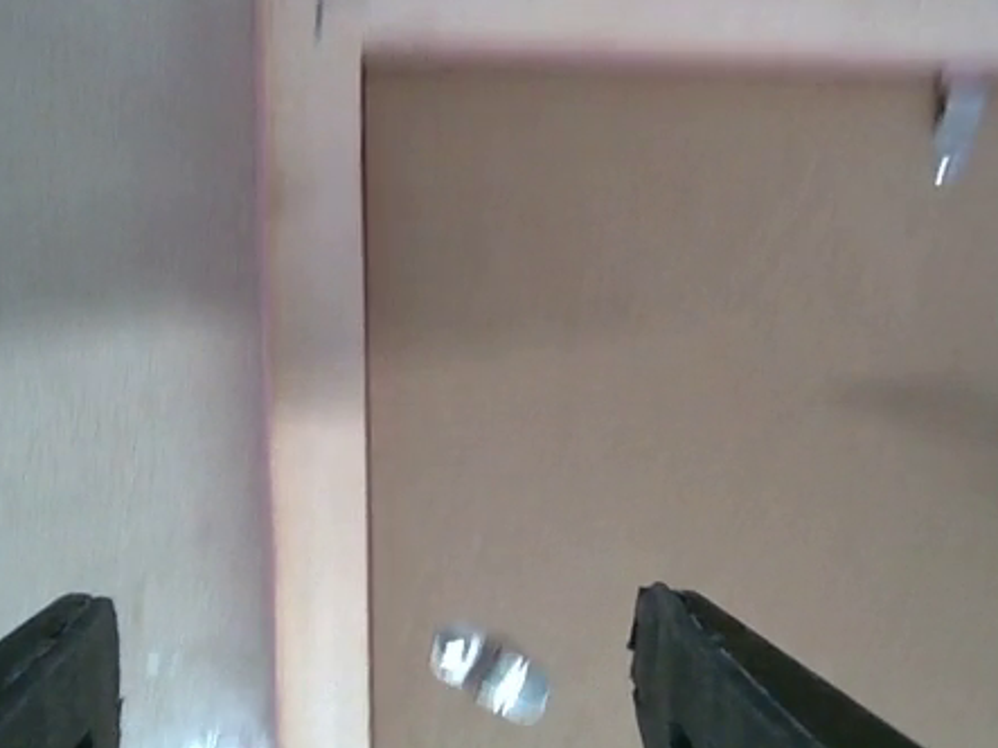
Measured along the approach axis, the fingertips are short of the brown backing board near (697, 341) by 6.9cm.
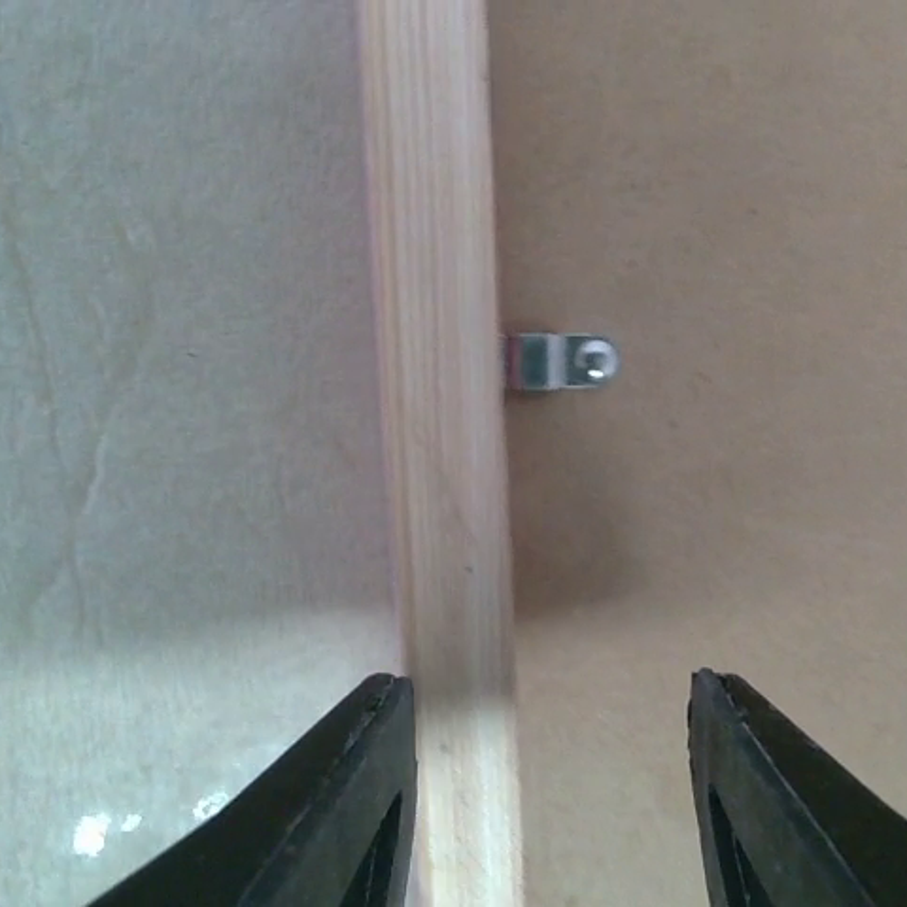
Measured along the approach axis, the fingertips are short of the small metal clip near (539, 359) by 3.2cm.
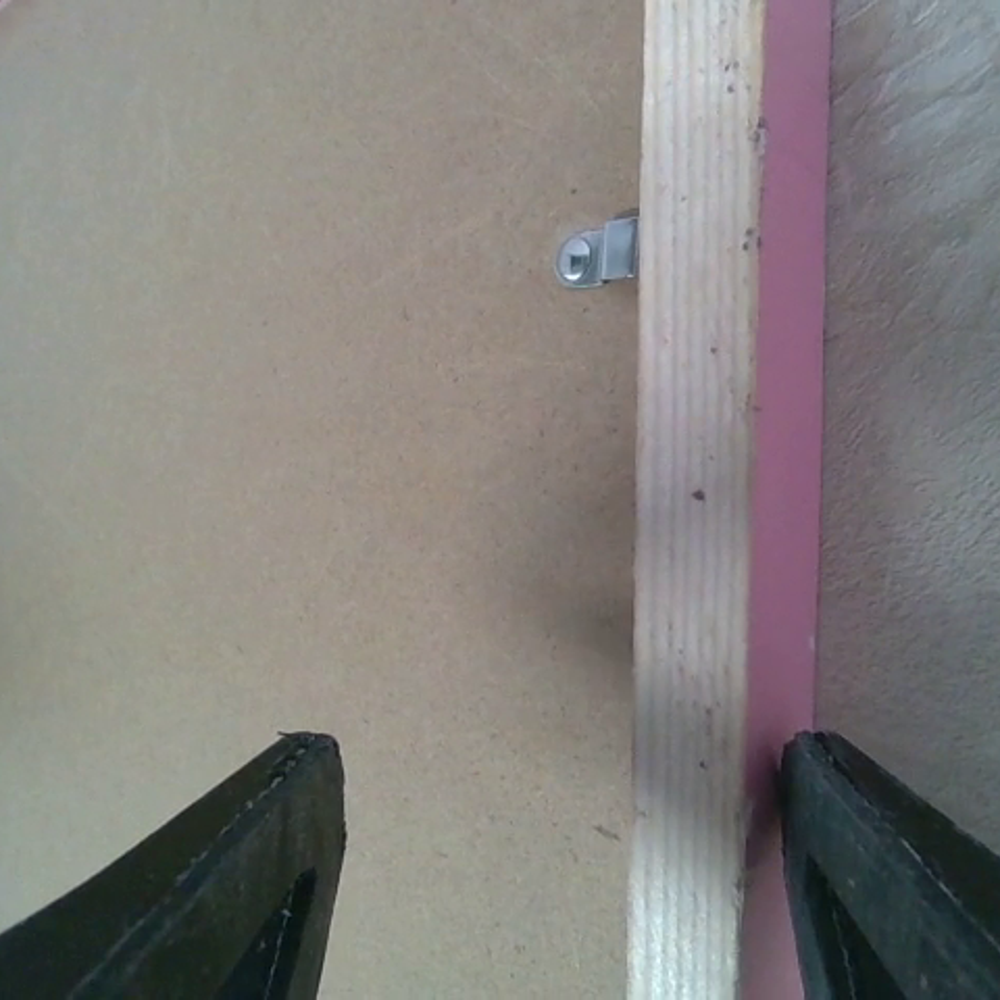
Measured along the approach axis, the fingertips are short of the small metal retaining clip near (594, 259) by 4.3cm.
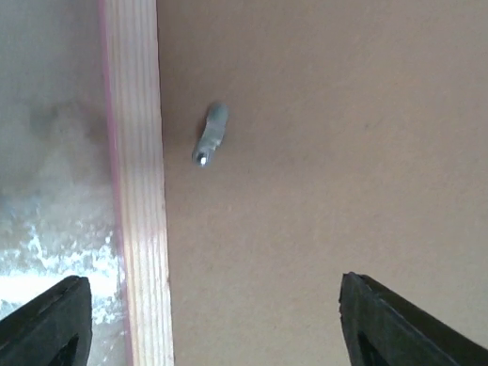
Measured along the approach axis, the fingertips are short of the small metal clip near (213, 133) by 5.8cm.
